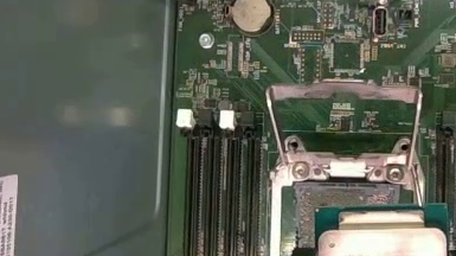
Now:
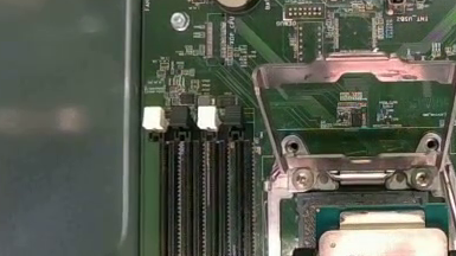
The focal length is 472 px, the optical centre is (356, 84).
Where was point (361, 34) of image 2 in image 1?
[352, 57]
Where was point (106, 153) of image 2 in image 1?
[146, 144]
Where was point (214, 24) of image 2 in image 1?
[234, 44]
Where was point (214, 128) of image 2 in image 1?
[232, 128]
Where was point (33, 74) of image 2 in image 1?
[104, 84]
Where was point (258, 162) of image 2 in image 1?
[265, 156]
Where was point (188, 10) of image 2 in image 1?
[213, 31]
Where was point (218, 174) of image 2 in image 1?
[233, 165]
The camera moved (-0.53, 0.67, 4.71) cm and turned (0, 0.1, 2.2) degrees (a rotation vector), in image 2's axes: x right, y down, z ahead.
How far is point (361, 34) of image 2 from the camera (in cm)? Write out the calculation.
Same point in image 1: (352, 57)
Lens distortion: small
With the camera's turn undone = (352, 57) rotated by (0, -0.1, -2.2) degrees = (350, 57)
Parallax in y = 57 - 34 = 23 px
Pixels from centre = 57 - 84 = -27 px
Depth = (focal length * move down - pixels from centre * move ahead) / parallax = (472 * 0.67 - (-27) * 4.71) / 23 = (316.24 - (-127.17)) / 23 = 443.41 / 23 = 19.3 cm
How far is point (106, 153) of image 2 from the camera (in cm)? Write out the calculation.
Same point in image 1: (146, 144)
Lens distortion: small
With the camera's turn undone = (146, 144) rotated by (0, -0.1, -2.2) degrees = (147, 152)
Parallax in x = 147 - 106 = 41 px
Pixels from centre = 147 - 356 = -209 px
Depth = (focal length * move right - pixels from centre * move ahead) / parallax = (472 * (-0.53) - (-209) * 4.71) / 41 = (-250.16 - (-984.39)) / 41 = 734.23 / 41 = 17.9 cm
